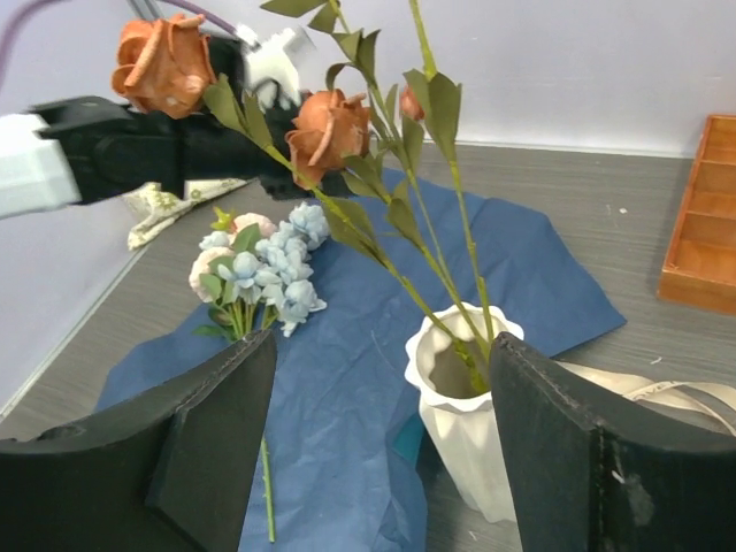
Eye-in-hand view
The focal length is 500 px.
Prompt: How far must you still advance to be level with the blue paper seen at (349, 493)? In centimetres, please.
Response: 7.2

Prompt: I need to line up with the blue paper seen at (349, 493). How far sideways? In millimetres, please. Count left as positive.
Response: 36

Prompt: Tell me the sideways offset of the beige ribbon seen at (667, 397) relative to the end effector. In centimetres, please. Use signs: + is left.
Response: -26.5

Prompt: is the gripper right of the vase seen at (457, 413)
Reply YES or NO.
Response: NO

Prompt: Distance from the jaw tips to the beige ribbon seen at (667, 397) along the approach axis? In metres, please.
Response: 0.132

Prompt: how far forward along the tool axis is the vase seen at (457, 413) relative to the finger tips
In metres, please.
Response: 0.041

